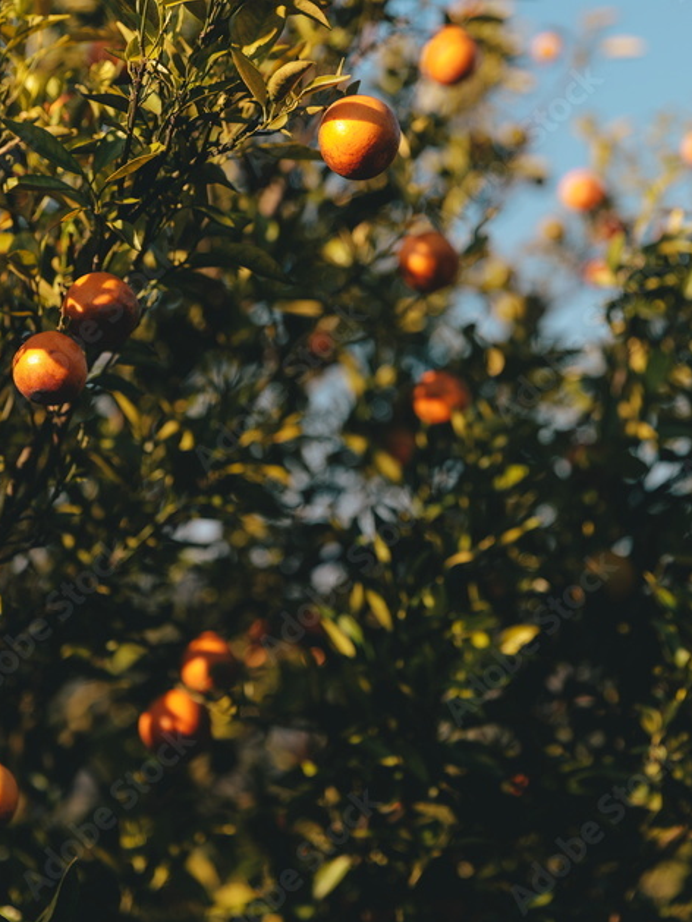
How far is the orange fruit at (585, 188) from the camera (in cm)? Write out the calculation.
Opposite edges: (557, 193), (607, 193)
Real span ≈ 19.3 cm
Apparent span = 607 - 557 = 50 px
Focal length ≈ 1020 px
Depth = focal length × real span / apparent span = 1020 × 19.3 / 50 = 393.7 cm
